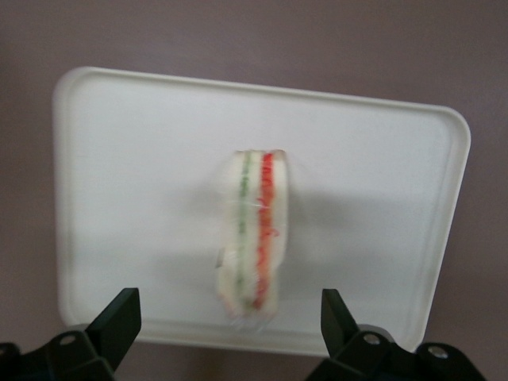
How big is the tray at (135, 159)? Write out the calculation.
Physical span ≈ 39.5 cm
Edges: (56, 198), (447, 240)
Span in the image = √((447 − 56)² + (240 − 198)²) = 393 px
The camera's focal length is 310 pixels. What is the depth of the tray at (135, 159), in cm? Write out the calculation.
Distance = focal length × physical span ÷ span in the image = 310 × 39.5 ÷ 393 = 31.2 cm
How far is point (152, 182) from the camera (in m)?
0.300
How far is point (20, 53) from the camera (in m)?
0.278
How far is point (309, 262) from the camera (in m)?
0.317
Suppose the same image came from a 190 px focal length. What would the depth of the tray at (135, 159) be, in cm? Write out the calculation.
Distance = focal length × physical span ÷ span in the image = 190 × 39.5 ÷ 393 = 19.1 cm
